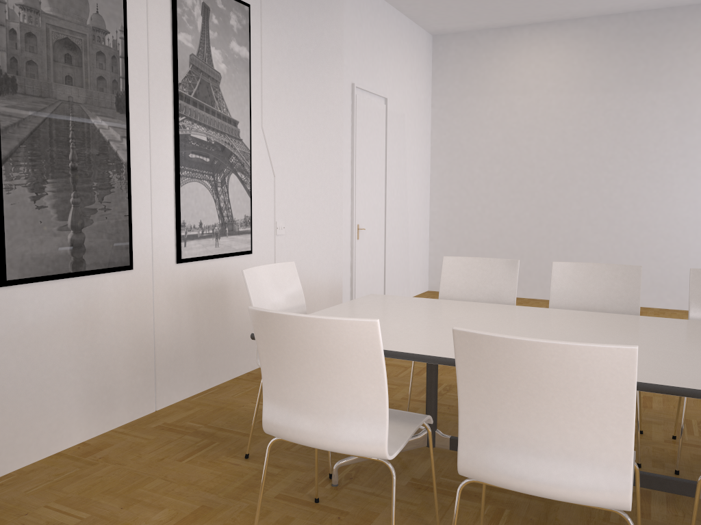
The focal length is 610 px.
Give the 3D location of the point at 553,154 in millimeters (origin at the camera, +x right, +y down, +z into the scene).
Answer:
(2561, -1200, 7658)

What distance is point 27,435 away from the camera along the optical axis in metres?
2.90

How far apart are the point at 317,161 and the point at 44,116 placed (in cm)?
266

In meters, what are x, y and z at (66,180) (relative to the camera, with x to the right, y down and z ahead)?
(-1.41, -0.35, 3.02)

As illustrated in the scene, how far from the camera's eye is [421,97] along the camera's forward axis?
7.97 metres

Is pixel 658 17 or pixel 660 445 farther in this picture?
pixel 658 17

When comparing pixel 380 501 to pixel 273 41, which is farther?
pixel 273 41

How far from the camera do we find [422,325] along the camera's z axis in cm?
271

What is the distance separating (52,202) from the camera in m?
2.95

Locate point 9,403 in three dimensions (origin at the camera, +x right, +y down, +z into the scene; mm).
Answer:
(-1583, 715, 2816)

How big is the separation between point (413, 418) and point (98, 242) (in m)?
1.95

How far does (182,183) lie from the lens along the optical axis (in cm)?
376

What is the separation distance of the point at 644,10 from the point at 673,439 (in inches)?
223

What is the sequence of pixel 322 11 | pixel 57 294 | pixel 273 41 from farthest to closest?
pixel 322 11
pixel 273 41
pixel 57 294

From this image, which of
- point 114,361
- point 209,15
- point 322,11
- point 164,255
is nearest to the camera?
point 114,361

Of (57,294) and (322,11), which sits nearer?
(57,294)

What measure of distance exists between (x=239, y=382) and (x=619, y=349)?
3.17 meters

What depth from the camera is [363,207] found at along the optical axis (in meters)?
6.48

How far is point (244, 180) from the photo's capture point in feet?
14.2

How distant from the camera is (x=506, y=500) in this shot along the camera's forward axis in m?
2.60

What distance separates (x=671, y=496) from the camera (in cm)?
264

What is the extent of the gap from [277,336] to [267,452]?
1.60ft

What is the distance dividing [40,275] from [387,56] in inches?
197
